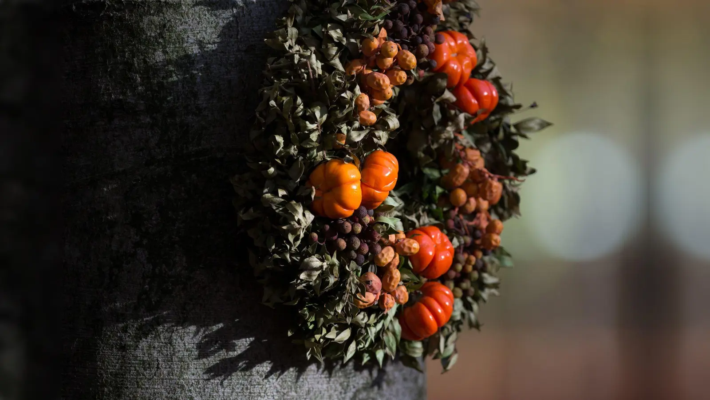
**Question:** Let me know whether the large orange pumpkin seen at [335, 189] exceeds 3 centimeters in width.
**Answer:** yes

